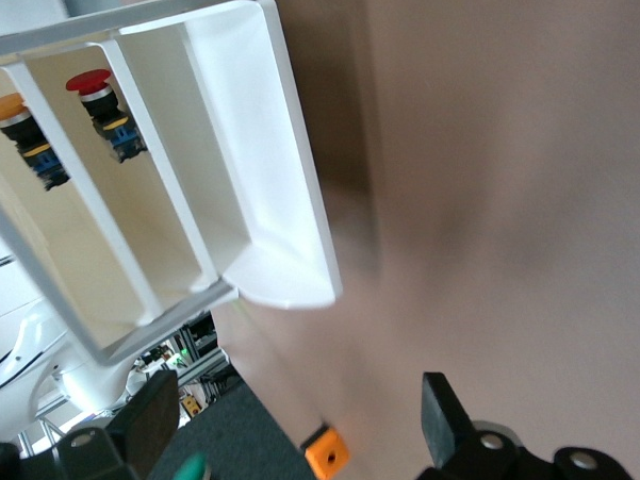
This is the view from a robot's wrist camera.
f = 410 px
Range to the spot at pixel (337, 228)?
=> About 19.5 in
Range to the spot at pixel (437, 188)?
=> About 13.5 in
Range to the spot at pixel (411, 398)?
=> About 21.5 in
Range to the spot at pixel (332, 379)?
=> About 29.2 in
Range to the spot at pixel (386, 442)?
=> About 27.0 in
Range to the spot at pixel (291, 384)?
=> About 39.0 in
